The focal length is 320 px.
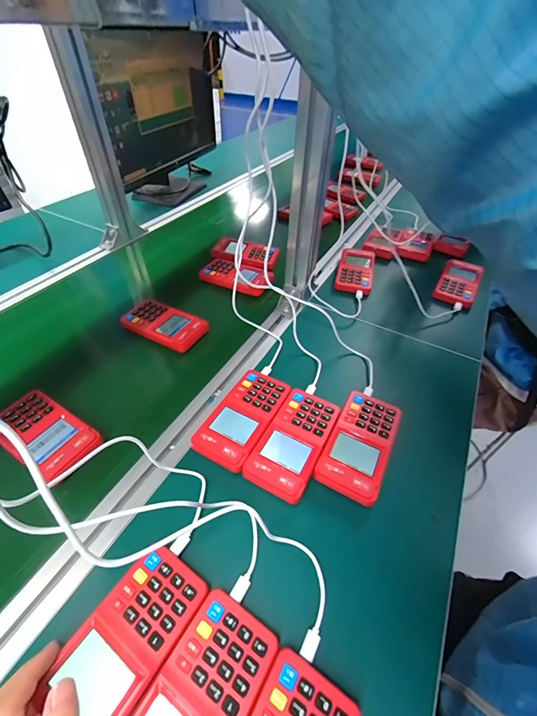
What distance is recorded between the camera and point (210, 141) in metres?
1.037

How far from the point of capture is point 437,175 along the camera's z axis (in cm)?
13.4

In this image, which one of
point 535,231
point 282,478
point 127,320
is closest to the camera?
point 535,231

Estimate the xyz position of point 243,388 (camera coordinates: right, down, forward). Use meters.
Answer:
(-0.033, 0.040, 0.426)

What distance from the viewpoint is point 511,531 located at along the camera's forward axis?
1.163 metres

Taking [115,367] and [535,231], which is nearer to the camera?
[535,231]

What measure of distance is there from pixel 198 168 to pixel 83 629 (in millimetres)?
1199

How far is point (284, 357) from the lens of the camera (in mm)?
519

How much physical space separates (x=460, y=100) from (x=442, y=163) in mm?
22

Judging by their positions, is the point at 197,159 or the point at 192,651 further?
the point at 197,159

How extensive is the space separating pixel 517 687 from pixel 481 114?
0.311 metres

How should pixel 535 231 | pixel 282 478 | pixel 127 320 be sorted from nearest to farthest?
pixel 535 231 → pixel 282 478 → pixel 127 320

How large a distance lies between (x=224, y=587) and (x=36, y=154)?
2.133 metres

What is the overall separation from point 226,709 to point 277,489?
15.9cm

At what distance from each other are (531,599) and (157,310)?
0.649 metres

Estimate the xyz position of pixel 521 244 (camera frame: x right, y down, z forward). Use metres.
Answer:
(0.095, -0.043, 0.120)

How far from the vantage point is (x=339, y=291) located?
0.627 metres

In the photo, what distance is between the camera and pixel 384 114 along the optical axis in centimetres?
13.4

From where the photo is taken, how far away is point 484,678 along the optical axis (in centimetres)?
23.3

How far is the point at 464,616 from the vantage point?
41.8 centimetres

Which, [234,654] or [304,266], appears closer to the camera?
[234,654]

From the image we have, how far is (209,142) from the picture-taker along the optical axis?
3.403 ft

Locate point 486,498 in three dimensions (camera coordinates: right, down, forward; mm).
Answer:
(825, 531, 1209)
